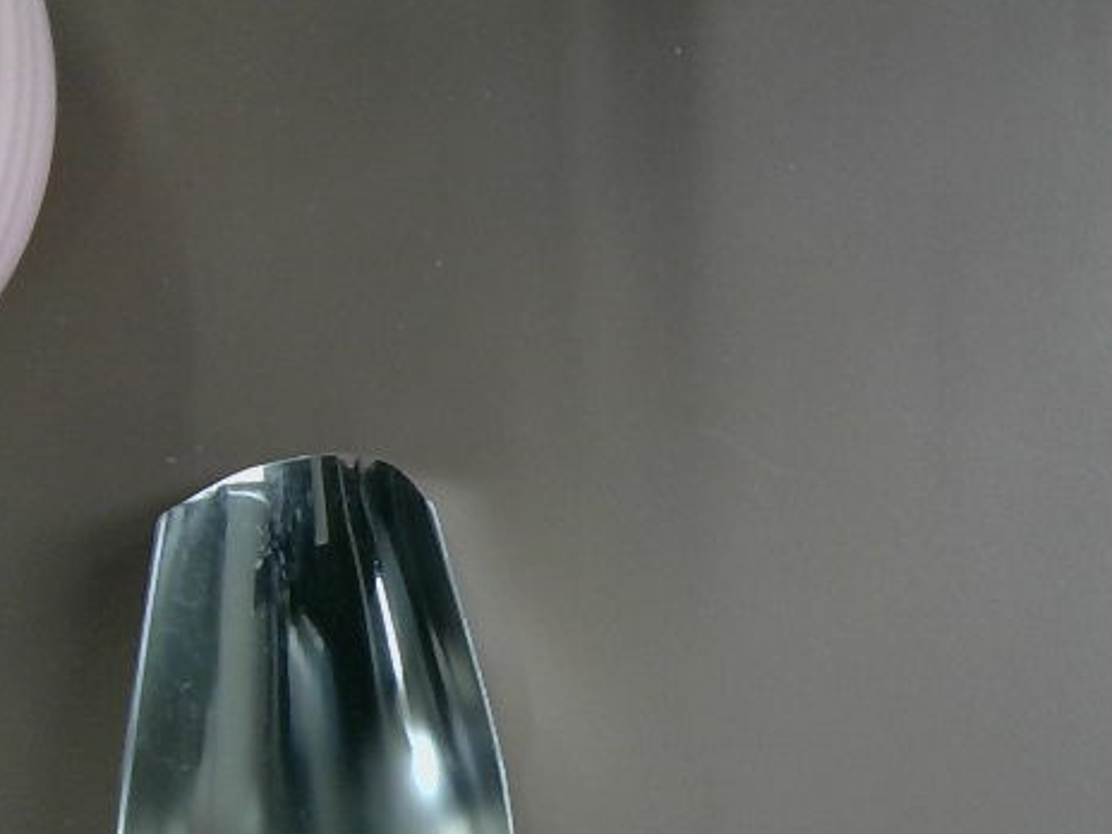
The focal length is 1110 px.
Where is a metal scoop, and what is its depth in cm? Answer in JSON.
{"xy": [312, 784], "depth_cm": 28.1}
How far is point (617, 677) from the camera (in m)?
0.31
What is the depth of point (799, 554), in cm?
30.3
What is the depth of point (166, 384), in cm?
29.3
